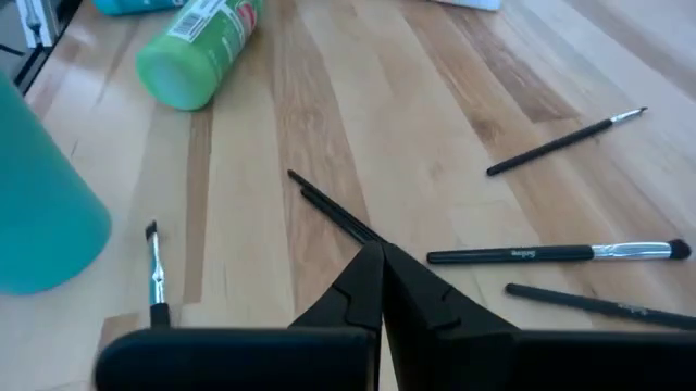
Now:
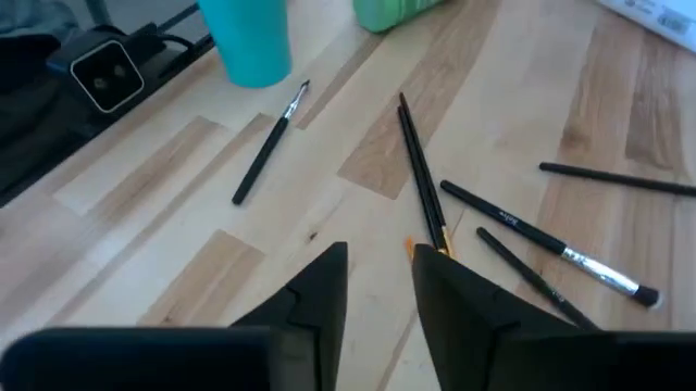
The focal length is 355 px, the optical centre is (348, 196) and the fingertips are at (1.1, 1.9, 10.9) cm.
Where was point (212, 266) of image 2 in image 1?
out of view
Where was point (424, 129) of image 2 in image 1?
[351, 200]
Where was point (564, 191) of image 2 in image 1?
[528, 185]
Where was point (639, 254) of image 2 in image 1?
[630, 211]
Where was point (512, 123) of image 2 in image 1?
[425, 142]
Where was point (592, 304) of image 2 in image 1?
[658, 293]
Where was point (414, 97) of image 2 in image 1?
[306, 167]
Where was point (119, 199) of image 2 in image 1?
out of view
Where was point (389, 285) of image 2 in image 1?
out of view
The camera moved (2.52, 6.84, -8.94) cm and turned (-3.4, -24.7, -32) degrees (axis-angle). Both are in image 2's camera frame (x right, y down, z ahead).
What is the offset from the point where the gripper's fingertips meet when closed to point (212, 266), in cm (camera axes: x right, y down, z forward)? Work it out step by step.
Same point in image 1: out of view, so can't triangulate
Depth ≈ 21.3 cm
Right of the camera = (x - centre x) * depth / focal length = (212 - 348) * 21.3 / 355 = -8.2 cm
Down from the camera = (y - centre y) * depth / focal length = (266 - 196) * 21.3 / 355 = 4.2 cm
Offset = (right, down, depth) - fingertips = (-8.2, 4.2, 21.3) - (1.1, 1.9, 10.9) = (-9.3, 2.3, 10.4) cm
Would the fingertips close on that exact spot? no
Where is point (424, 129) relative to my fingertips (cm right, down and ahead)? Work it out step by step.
Same point in image 1: (351, 200)
Lens distortion: small
With the camera's turn undone = (351, 200) rotated by (3.4, 24.7, 32) degrees = (509, 225)
Shift in y = 225 - 129 = 96 px
Pixels from centre = 225 - 196 = 29 px
Depth = (focal length * move down - pixels from centre * move ahead) / shift = (355 * 6.84 - 29 * (-8.94)) / 96 = (2428.2 - (-259.26)) / 96 = 2687.46 / 96 = 28.0 cm
Right of the camera = (x - centre x) * depth / focal length = (424 - 348) * 28.0 / 355 = 6.0 cm
Down from the camera = (y - centre y) * depth / focal length = (129 - 196) * 28.0 / 355 = -5.3 cm
Offset = (right, down, depth) - fingertips = (6.0, -5.3, 28.0) - (1.1, 1.9, 10.9) = (4.9, -7.2, 17.1) cm
Would the fingertips close on that exact spot? no
